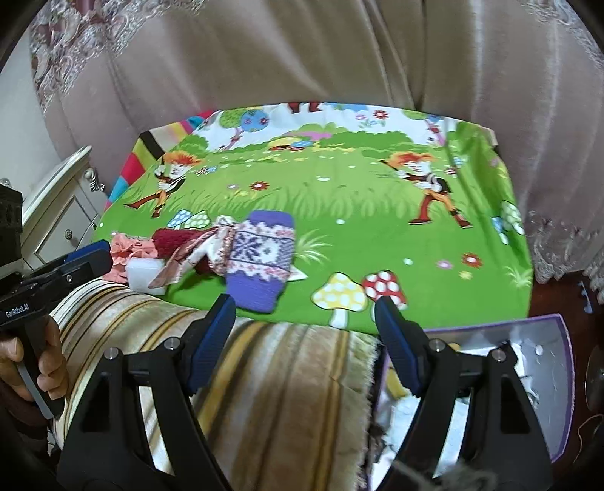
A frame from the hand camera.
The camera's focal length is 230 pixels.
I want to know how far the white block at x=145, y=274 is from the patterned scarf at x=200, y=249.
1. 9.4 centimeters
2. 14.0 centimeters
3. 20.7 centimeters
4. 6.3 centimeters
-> 1
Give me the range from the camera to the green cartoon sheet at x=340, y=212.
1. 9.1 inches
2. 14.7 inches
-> 2
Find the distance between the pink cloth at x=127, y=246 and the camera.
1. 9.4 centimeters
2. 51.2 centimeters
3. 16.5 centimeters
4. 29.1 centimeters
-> 4
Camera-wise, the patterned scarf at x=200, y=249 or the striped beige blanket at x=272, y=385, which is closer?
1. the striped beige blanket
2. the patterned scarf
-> 1
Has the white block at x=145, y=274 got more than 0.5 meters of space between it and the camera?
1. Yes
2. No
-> 2
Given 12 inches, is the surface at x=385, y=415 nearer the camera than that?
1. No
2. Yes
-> 2
